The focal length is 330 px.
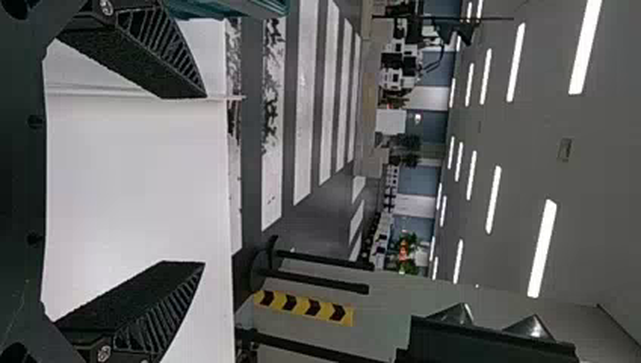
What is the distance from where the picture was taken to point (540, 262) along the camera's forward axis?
12.188 feet

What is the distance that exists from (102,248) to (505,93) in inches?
272.45

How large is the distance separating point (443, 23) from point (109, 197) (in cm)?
641.6

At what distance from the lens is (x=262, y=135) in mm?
2447

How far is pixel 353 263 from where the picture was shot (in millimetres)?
2764

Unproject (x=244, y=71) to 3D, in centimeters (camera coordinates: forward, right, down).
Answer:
(209.4, -48.9, -69.3)

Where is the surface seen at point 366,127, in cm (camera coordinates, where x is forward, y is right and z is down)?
(700.8, 98.0, -111.6)

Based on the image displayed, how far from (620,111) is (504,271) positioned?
3034mm

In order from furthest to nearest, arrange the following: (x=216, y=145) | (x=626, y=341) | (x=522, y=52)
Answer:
(x=522, y=52) → (x=626, y=341) → (x=216, y=145)

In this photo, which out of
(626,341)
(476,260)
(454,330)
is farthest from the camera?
(476,260)

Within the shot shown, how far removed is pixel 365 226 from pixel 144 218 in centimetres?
986.5

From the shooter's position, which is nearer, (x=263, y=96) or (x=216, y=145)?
(x=216, y=145)

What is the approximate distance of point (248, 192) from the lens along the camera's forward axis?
2330 mm

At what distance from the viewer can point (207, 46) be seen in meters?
0.517

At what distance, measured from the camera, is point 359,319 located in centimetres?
238.0

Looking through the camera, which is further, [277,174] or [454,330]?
[277,174]

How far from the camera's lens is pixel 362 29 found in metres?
5.834

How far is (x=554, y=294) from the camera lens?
3.352 meters

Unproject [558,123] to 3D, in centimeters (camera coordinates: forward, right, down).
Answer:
(371.0, 271.7, -64.9)

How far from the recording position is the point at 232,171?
2.078 metres

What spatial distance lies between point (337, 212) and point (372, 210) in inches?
276.45

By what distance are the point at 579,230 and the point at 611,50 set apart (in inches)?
64.10

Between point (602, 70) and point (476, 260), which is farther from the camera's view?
point (476, 260)
